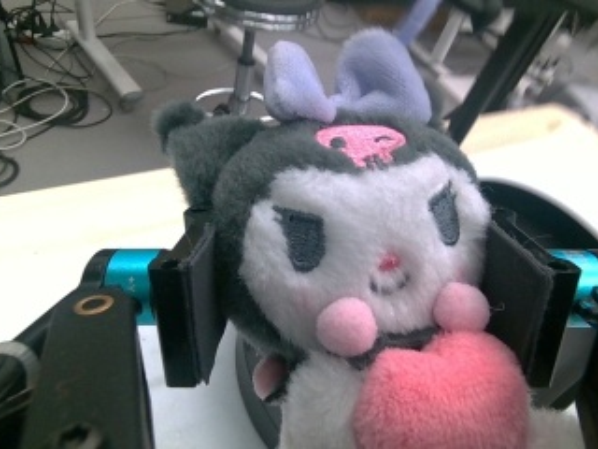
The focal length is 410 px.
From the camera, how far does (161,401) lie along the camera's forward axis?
192 millimetres

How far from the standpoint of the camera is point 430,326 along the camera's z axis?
81 millimetres

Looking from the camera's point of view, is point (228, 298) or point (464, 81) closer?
point (228, 298)

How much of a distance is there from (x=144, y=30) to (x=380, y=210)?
6.447 feet

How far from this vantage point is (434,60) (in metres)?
2.130

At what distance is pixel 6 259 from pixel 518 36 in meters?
0.288

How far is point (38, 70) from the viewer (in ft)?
4.495

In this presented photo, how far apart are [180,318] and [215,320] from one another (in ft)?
0.045

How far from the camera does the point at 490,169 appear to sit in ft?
1.381

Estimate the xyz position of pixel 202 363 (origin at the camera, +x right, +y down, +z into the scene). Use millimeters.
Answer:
(-19, 28, 81)

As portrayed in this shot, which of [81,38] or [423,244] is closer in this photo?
[423,244]

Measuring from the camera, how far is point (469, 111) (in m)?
0.217

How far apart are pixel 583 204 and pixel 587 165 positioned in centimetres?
9.4

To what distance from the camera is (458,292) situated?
80mm

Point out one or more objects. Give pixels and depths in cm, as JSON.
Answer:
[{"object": "small grey-and-white plush toy", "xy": [361, 272], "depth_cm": 8.0}]

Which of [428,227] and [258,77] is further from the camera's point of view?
[258,77]

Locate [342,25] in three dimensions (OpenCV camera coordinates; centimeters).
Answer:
(25.4, -114.4, 230.6)

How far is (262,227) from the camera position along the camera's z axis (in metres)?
0.084
